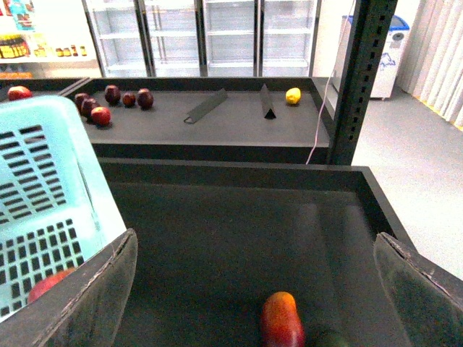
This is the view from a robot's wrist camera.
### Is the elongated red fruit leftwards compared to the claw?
no

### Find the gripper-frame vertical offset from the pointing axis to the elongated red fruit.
35.2 cm down

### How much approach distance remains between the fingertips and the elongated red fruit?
19.8 cm

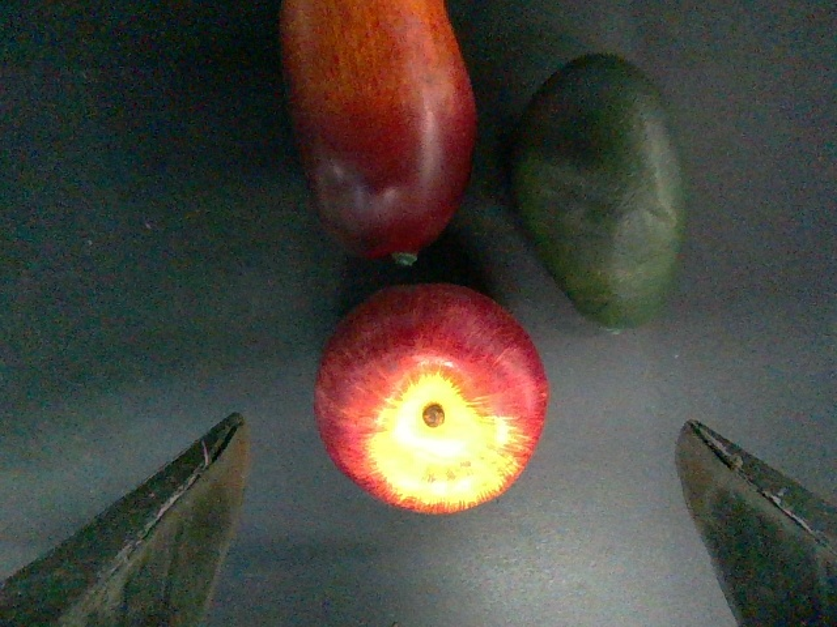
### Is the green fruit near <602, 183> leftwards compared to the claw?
no

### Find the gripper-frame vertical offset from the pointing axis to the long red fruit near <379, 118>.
4.4 cm up

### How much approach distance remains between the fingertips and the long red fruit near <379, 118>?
9.2 cm

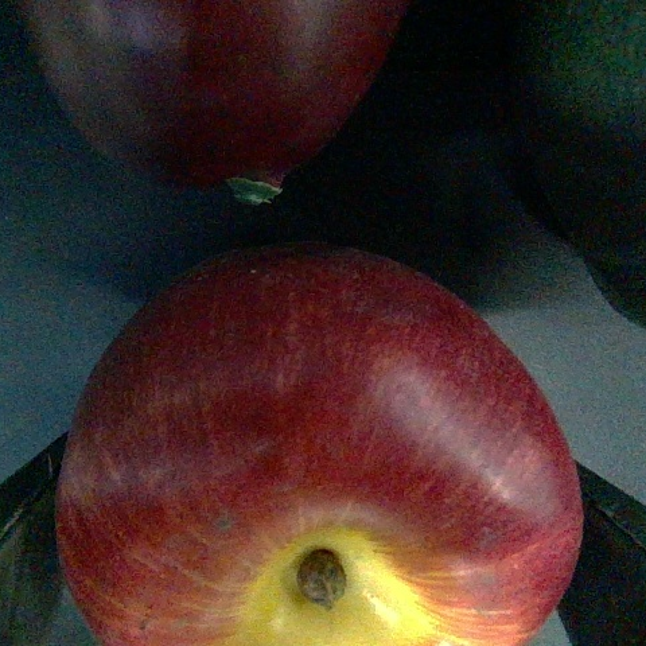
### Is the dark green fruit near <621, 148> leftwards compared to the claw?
no

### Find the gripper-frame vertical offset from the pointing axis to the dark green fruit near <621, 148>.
5.5 cm up

